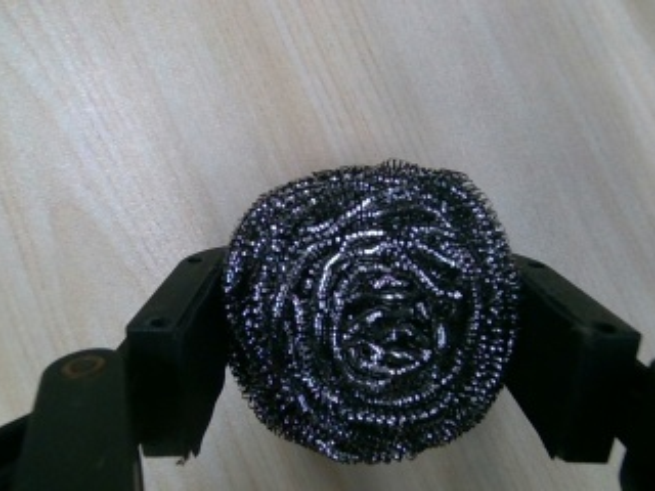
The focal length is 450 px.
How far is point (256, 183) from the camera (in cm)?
11.4
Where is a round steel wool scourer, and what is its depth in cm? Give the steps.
Position in the image: (371, 285)
Opposite edges: (362, 166), (385, 460)
Span in pixels = sqrt((385 - 362)^2 + (460 - 166)^2) = 295 px
Physical span: about 4.6 cm
Distance from the camera = focal length * physical span / span in pixels = 450 * 4.6 / 295 = 7.0 cm
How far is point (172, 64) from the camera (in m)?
0.113
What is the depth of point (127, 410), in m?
0.055
